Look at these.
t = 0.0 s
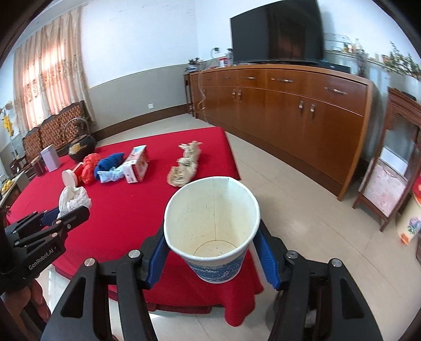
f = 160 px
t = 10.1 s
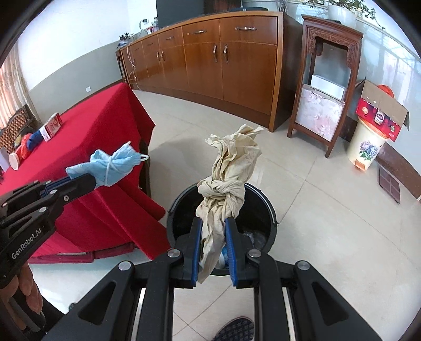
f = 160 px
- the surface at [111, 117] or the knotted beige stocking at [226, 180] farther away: The surface at [111, 117].
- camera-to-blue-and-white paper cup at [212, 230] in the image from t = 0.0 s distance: 5.7 inches.
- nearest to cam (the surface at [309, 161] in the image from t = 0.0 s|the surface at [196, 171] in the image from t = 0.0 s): The surface at [196, 171] in the image from t = 0.0 s.
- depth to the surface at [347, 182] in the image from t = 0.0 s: 28.1 inches.
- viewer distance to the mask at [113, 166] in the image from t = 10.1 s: 5.1 inches.
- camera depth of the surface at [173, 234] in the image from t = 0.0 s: 4.2 inches.
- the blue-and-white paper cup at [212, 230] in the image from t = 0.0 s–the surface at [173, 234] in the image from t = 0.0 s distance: 1.9 inches.
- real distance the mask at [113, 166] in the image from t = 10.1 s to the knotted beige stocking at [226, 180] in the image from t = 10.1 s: 4.1 inches.
